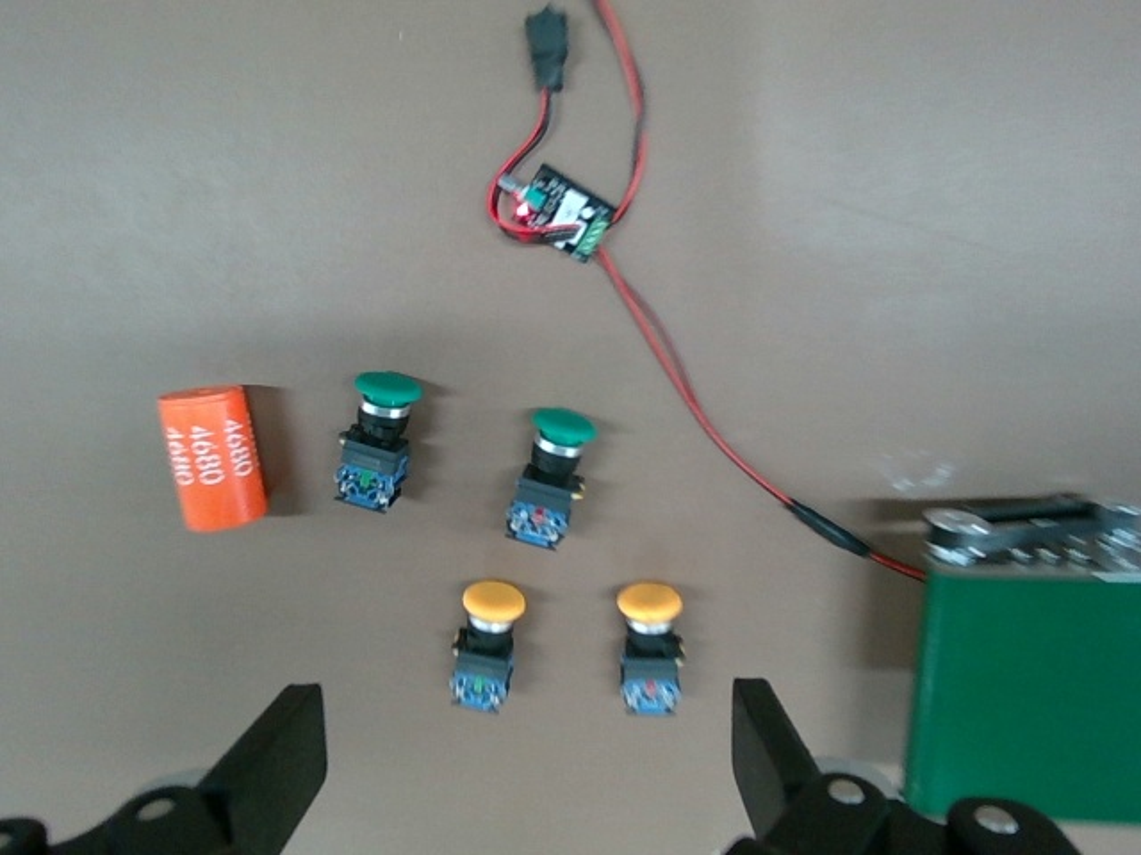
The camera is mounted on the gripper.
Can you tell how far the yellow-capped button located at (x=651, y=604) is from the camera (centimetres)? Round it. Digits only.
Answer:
42
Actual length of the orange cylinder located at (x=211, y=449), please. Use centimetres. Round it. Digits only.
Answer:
8
